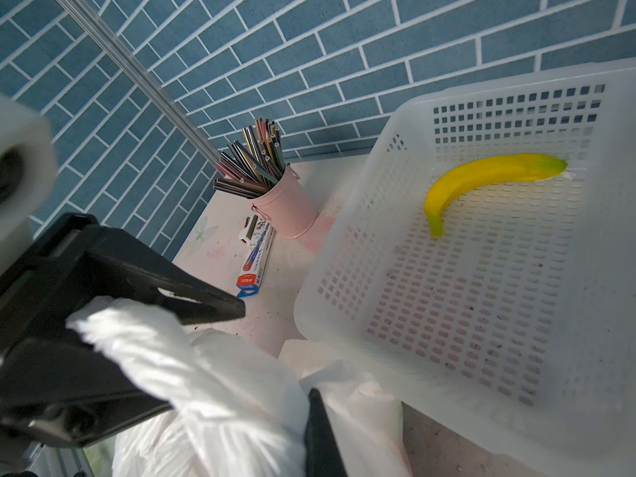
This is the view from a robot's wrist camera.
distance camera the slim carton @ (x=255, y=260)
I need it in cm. approx. 51.7 cm
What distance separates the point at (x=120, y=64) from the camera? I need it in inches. approx. 25.0 in
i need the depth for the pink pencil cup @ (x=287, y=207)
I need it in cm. approx. 46.8 cm
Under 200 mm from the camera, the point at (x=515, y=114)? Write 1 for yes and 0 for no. 0
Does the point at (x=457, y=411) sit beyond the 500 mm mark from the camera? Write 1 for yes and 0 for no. 0
